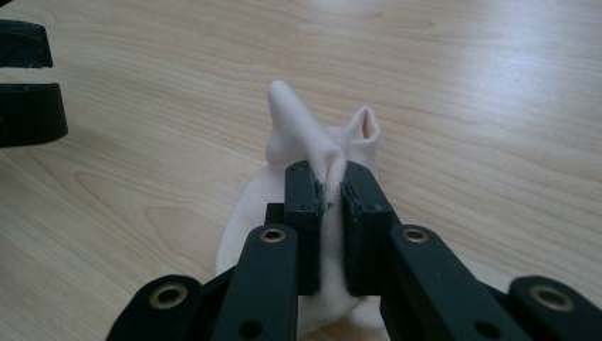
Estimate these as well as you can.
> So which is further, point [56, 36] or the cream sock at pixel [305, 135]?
point [56, 36]
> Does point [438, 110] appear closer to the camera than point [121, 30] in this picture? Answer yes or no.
yes
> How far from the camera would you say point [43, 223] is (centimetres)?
16.8 cm
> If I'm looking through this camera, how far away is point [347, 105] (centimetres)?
19.8 cm
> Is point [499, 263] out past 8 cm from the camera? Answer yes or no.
yes
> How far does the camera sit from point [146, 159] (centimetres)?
18.8 cm
